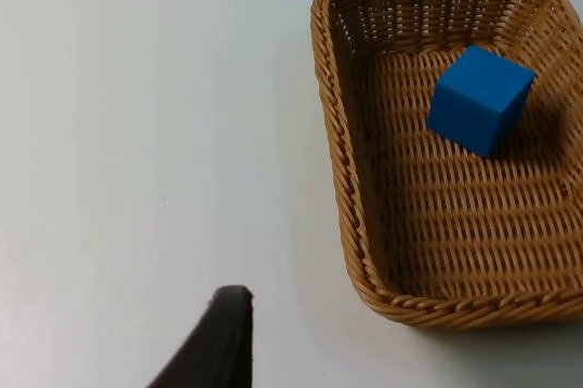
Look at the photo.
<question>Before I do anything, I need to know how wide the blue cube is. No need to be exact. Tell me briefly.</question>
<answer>Best guess: 0.06 m.</answer>
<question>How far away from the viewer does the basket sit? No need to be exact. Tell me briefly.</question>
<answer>0.43 m.</answer>
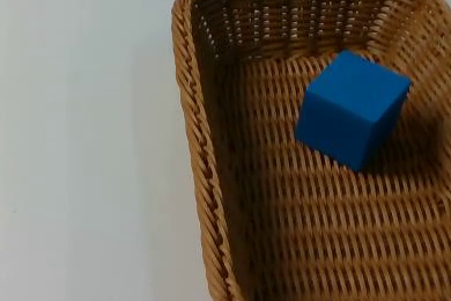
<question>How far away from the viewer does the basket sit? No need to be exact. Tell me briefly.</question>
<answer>0.44 m.</answer>
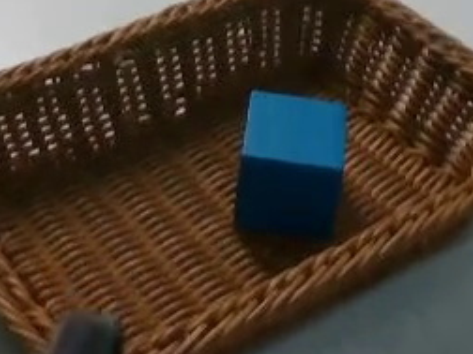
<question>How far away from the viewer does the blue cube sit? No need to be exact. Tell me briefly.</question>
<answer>0.55 m.</answer>
